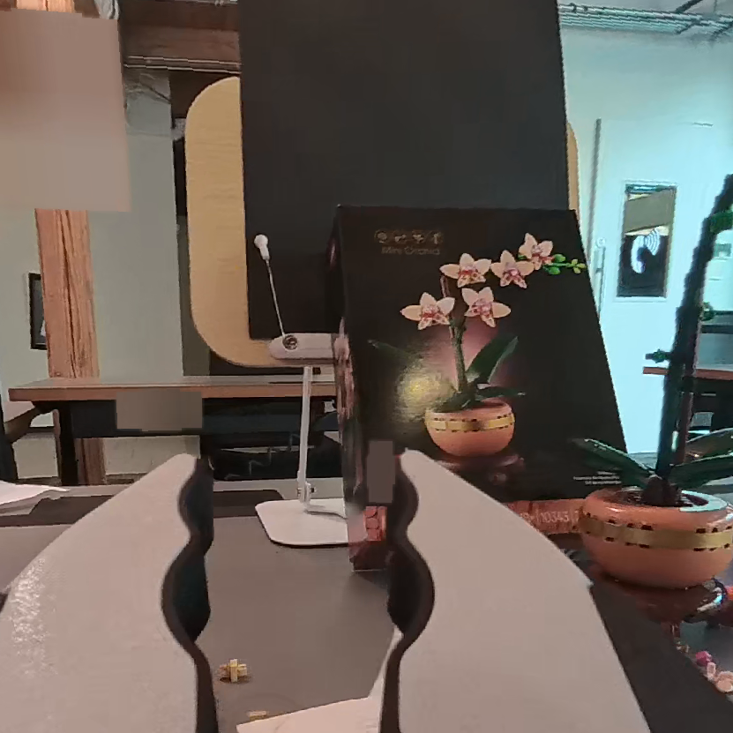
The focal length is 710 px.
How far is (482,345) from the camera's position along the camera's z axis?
52.8 centimetres

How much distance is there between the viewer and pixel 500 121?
681mm

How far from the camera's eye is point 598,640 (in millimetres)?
82

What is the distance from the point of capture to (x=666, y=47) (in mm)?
5702

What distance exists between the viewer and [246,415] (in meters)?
2.006

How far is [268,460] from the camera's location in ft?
7.884

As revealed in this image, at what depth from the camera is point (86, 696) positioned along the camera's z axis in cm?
7.0
